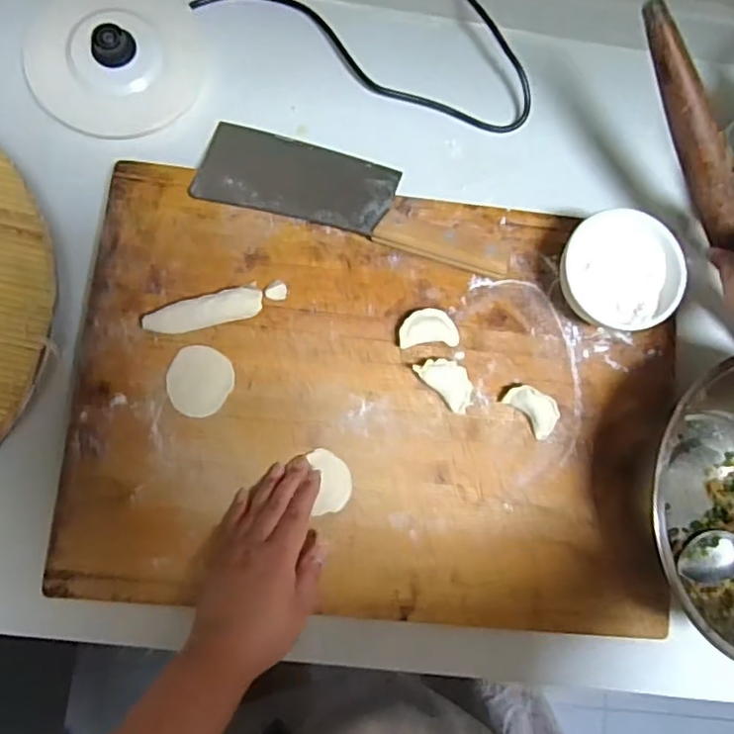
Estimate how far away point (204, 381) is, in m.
0.497
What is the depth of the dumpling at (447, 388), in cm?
51.1
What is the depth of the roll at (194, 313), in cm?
49.8
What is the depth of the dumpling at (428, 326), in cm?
51.4
